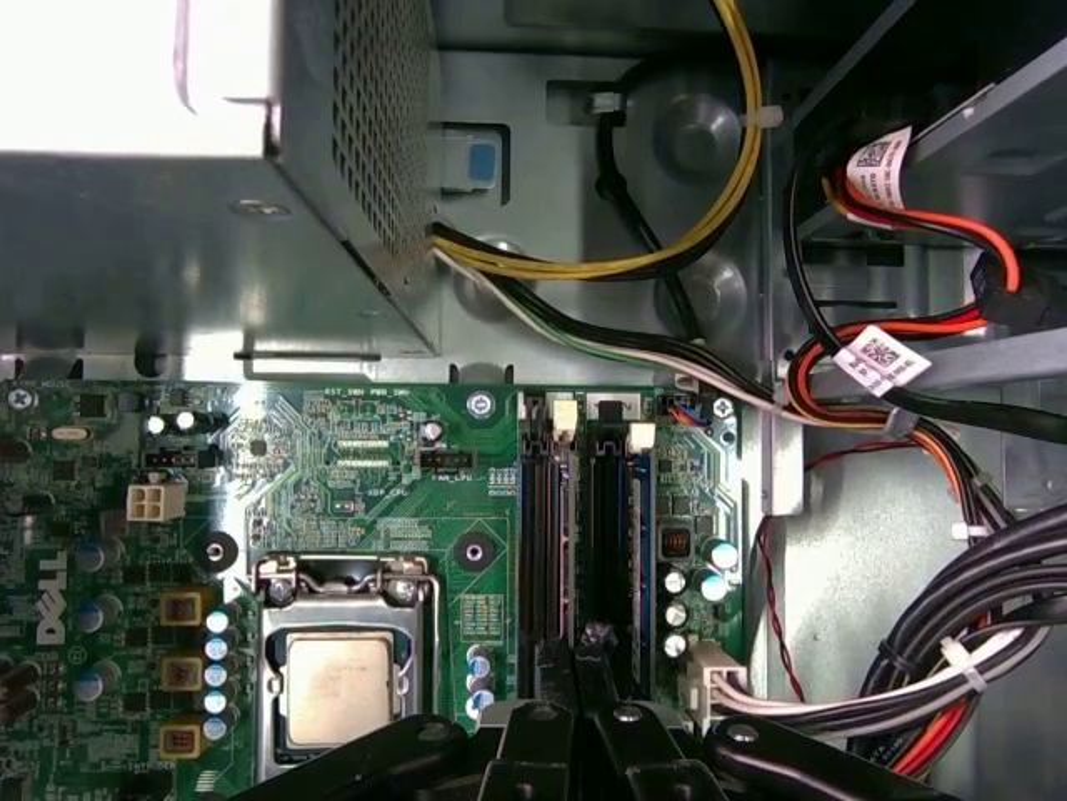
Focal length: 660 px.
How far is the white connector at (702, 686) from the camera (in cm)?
17.7
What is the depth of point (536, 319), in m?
0.19
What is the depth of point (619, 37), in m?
0.20
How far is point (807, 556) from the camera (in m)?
0.21
